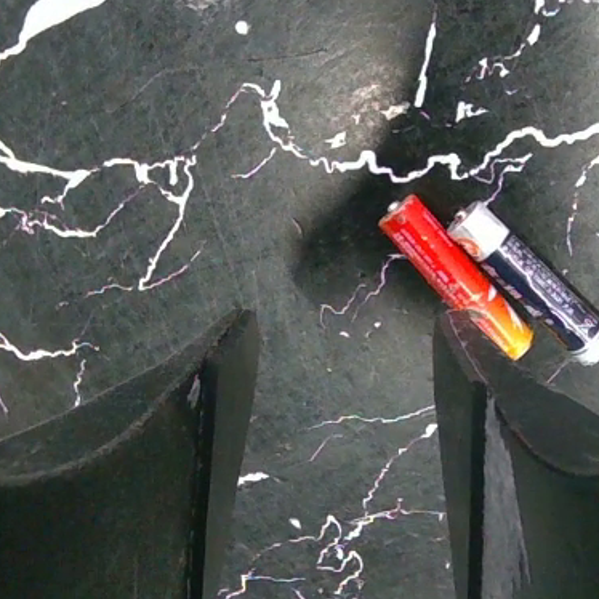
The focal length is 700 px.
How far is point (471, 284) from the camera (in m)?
0.149
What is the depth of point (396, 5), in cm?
14.1
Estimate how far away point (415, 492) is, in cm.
18.5
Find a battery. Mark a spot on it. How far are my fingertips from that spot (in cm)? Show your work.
Where the fingertips would meet: at (340, 323), depth ≈ 14.9 cm
Battery: at (412, 226), depth ≈ 14.8 cm
Forward = object depth - fingertip depth = 14.8 - 14.9 = -0.1 cm
Right of the fingertips ≈ 1.5 cm
Down from the fingertips ≈ -2.1 cm
Straight-line distance = √(forward² + right² + down²) = √((-0.1)² + 1.5² + (-2.1)²) = 2.6 cm
